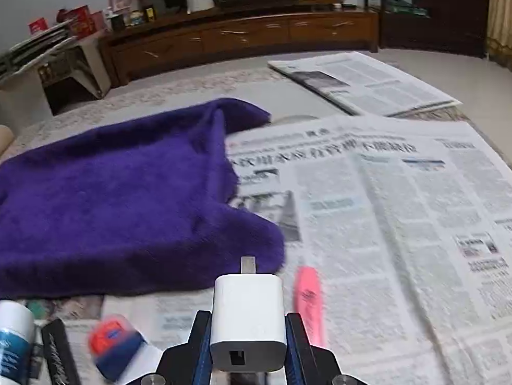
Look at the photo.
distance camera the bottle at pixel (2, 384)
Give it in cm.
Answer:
14.8 cm from the camera.
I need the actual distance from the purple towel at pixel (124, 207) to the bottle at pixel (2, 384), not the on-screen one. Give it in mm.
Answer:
roughly 188 mm
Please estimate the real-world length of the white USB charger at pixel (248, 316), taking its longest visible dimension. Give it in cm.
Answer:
About 4.5 cm, I think.
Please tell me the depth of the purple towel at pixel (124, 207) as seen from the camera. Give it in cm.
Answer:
28.3 cm.
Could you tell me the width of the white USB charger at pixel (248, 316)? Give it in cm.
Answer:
Approximately 2.4 cm.
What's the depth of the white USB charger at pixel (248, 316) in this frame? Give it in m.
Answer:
0.105 m from the camera.
